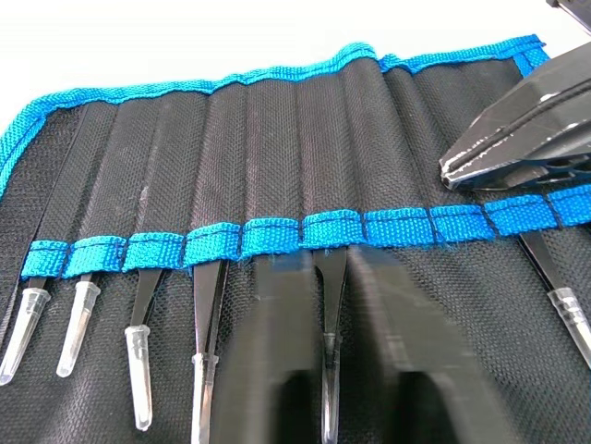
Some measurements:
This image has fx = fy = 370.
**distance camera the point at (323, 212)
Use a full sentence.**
Relative to the camera, the point at (323, 212) sits at a depth of 101 mm.

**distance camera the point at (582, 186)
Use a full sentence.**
Relative to the camera, the point at (582, 186) sits at a depth of 103 mm.

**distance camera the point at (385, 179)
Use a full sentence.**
Relative to the camera, the point at (385, 179) sits at a depth of 106 mm.

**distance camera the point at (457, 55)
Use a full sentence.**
Relative to the camera, the point at (457, 55) sits at a depth of 145 mm.

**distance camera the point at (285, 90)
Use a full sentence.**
Relative to the camera, the point at (285, 90) sits at a depth of 137 mm.

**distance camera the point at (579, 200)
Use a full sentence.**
Relative to the camera, the point at (579, 200) sits at a depth of 100 mm.

